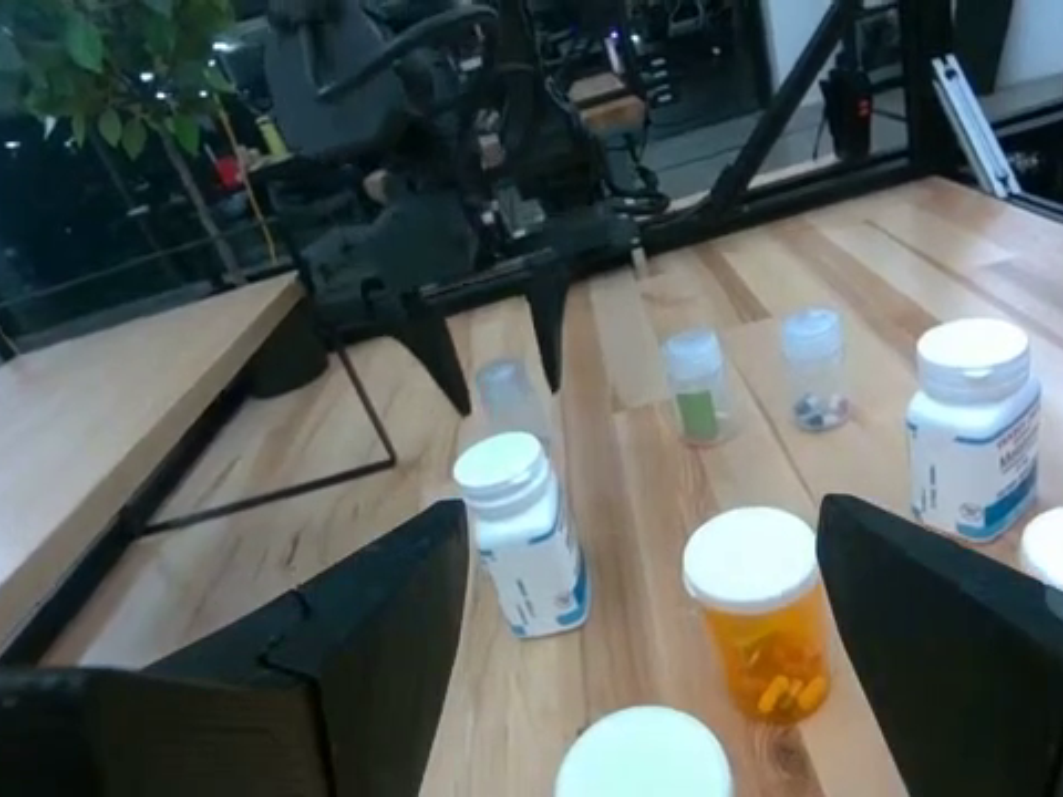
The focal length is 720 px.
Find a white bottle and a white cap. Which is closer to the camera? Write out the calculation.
White bottle: pixel (975, 408), depth ≈ 27.0 cm
White cap: pixel (645, 753), depth ≈ 18.3 cm
Comparison: 18.3 < 27.0
Closer: white cap
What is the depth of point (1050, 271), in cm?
47.5
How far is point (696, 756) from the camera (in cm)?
17.9
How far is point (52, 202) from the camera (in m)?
3.06
